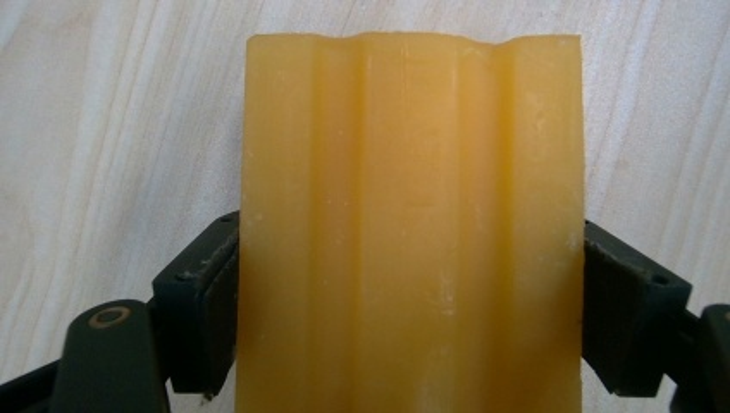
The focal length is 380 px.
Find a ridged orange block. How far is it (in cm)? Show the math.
Position in the image: (412, 207)
Edges: (241, 223), (582, 223)
Span in the image = 582 - 241 = 341 px
Actual span: about 6.6 cm
Distance from the camera = focal length * actual span / span in the image = 380 * 6.6 / 341 = 7.4 cm
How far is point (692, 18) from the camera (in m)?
0.107
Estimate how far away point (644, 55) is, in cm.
10.7
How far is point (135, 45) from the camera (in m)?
0.111
